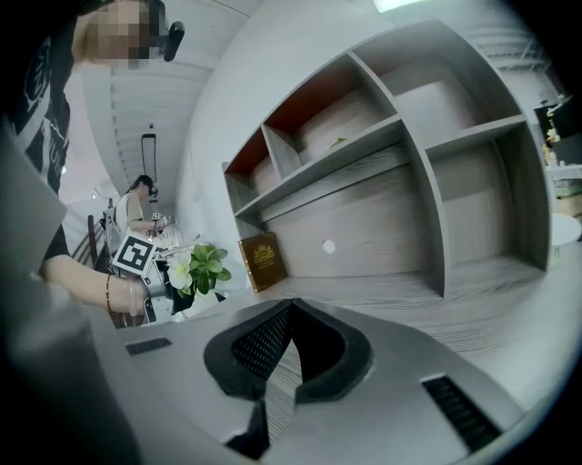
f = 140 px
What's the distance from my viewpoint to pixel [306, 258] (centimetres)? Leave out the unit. 52.9
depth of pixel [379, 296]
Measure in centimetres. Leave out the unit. 26.6
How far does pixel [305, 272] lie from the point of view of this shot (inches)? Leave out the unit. 21.7
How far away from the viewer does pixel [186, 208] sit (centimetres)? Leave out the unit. 190.4
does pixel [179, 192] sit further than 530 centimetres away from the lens No
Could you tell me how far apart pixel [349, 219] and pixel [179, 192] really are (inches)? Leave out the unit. 124.3
